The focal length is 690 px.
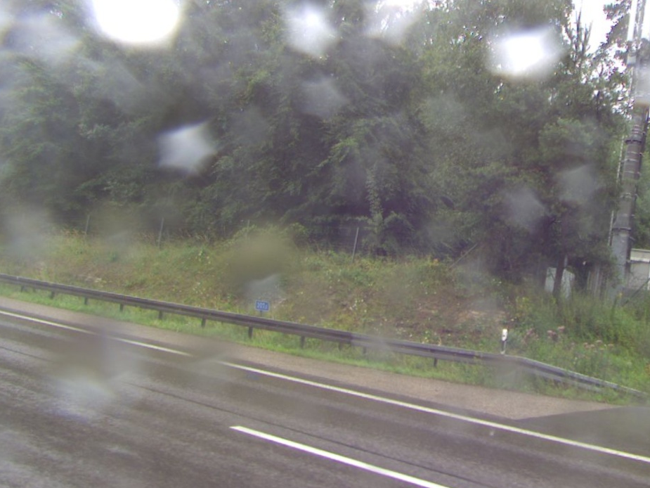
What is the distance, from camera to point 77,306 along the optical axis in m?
24.8

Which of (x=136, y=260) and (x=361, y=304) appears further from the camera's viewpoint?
(x=136, y=260)

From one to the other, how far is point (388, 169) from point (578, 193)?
367 inches

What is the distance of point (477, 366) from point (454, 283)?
4.21 metres

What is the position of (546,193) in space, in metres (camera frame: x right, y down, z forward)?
(5.65, -1.27, 17.21)

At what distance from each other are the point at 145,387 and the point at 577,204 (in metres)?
12.8

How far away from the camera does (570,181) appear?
1772 centimetres

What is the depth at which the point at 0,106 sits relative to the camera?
46.3m

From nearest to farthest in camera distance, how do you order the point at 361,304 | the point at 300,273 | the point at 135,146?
the point at 361,304 → the point at 300,273 → the point at 135,146

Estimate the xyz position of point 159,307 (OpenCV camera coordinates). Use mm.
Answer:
(-4964, 1918, 22377)

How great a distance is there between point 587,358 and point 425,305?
201 inches

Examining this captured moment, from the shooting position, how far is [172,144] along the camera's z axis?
129ft

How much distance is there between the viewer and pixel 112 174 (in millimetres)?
38715

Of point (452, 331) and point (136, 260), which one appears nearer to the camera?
point (452, 331)

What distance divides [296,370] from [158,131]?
24146 millimetres

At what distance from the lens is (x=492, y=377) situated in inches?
614

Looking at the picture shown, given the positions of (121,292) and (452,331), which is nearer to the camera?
(452,331)

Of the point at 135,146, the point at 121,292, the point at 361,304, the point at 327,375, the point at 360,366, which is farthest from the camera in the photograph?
the point at 135,146

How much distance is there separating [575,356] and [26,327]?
12243 mm

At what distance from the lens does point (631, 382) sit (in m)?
15.8

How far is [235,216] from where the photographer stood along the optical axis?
3134 cm

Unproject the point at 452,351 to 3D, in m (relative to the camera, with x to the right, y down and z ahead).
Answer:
(3.01, 2.44, 15.97)

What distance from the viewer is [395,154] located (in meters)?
26.5
